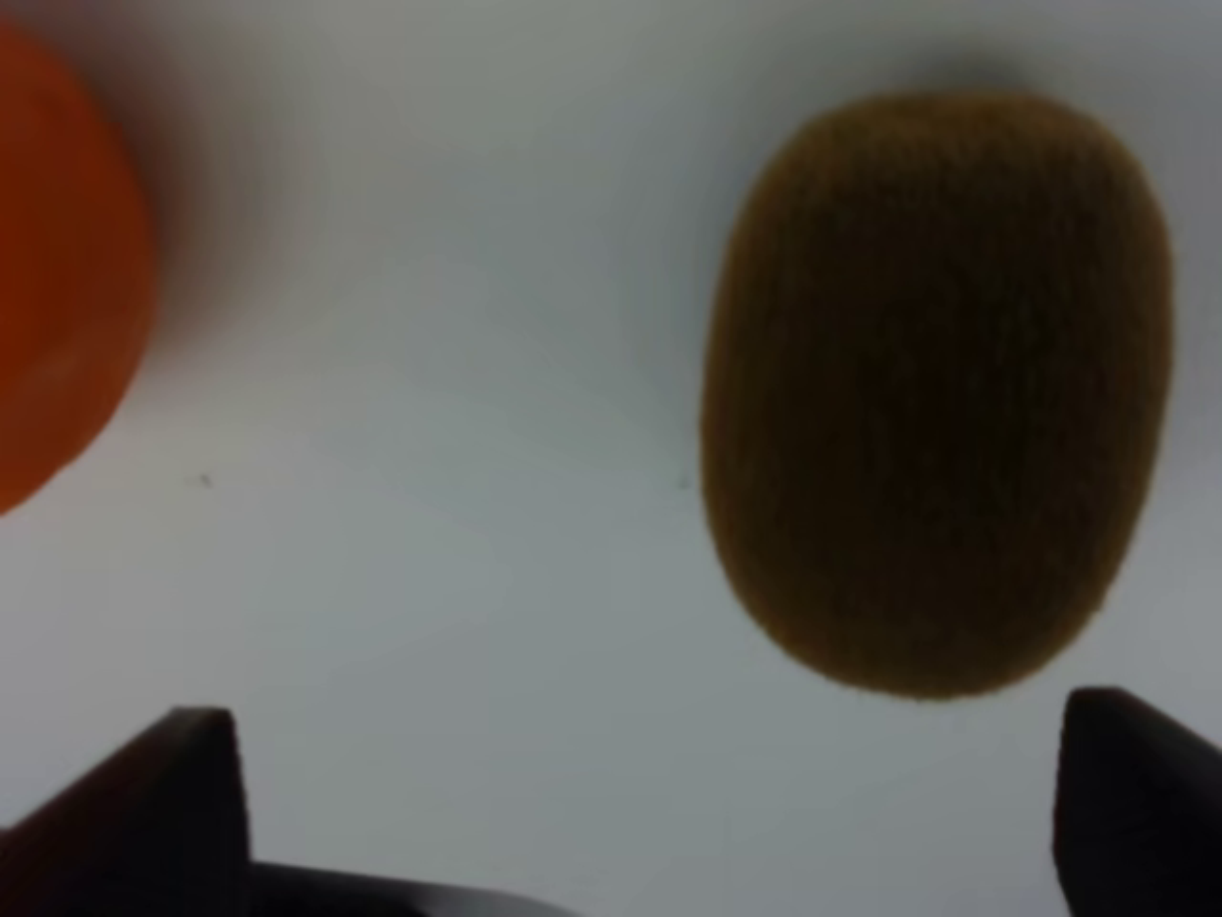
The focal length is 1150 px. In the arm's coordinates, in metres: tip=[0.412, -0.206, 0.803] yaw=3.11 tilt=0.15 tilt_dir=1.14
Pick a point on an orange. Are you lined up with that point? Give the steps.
Orange: at (48, 287)
Where the gripper would land: (662, 414)
Offset right in the image ~ -0.072 m
Offset up in the image ~ 0.037 m
Image right, in the arm's axes = (cos(yaw), sin(yaw)) = (cos(3.11), sin(3.11)) = (-1.000, 0.032)
Image up, in the arm's axes = (-sin(yaw), cos(yaw)) = (-0.032, -1.000)
Move = offset right * image right + offset up * image up = -0.072 * (-1.000, 0.032) + 0.037 * (-0.032, -1.000) = (0.071, -0.039) m
Target = tip + move = (0.412, -0.206) + (0.071, -0.039) = (0.483, -0.245) m
Distance to move = sqrt(0.071**2 + (-0.039)**2) = 0.081 m
Lined up (within 0.02 m)? 0.081 >= 0.02, so no
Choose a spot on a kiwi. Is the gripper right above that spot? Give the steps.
Kiwi: at (938, 381)
Where the gripper would land: (662, 414)
Offset right in the image ~ 0.031 m
Offset up in the image ~ 0.029 m
Image right, in the arm's axes = (cos(yaw), sin(yaw)) = (cos(3.11), sin(3.11)) = (-1.000, 0.032)
Image up, in the arm's axes = (-sin(yaw), cos(yaw)) = (-0.032, -1.000)
Move = offset right * image right + offset up * image up = 0.031 * (-1.000, 0.032) + 0.029 * (-0.032, -1.000) = (-0.032, -0.028) m
Target = tip + move = (0.412, -0.206) + (-0.032, -0.028) = (0.380, -0.234) m
Distance to move = sqrt((-0.032)**2 + (-0.028)**2) = 0.043 m
Lined up (within 0.02 m)? 0.043 >= 0.02, so no
